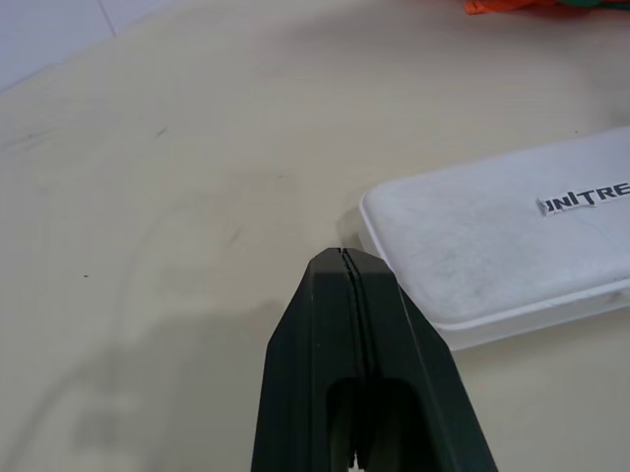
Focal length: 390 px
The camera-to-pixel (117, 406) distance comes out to 15cm.
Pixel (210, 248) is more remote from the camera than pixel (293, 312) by 13cm.
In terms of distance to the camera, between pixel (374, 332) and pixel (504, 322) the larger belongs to pixel (504, 322).
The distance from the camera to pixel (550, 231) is 14cm.
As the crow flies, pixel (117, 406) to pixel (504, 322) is 15cm.
